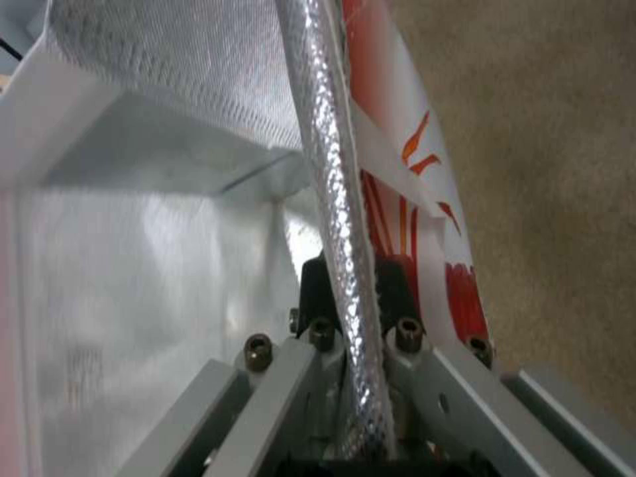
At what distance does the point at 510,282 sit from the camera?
508mm

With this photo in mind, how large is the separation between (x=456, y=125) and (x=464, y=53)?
0.15 meters

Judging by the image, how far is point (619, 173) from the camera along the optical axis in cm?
51.7

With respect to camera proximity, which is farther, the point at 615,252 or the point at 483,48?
the point at 483,48

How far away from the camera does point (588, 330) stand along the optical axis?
1.496 feet

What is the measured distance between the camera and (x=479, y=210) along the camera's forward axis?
562mm

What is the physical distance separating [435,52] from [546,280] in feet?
1.42

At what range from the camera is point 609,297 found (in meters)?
0.46

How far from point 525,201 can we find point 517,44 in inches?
11.13

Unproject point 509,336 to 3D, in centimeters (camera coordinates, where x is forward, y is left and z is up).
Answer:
(48.1, -28.1, -10.7)

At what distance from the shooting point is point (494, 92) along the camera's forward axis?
0.63 meters

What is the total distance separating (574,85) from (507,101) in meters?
0.11

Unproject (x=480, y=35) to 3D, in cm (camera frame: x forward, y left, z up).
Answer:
(69.3, -34.4, 33.3)

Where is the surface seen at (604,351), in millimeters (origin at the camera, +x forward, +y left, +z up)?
(443, -389, -113)

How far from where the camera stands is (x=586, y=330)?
45.6cm

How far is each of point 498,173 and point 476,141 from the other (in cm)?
6.5

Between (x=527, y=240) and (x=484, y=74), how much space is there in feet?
0.94

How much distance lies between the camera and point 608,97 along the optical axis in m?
0.56

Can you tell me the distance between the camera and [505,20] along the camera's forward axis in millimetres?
687
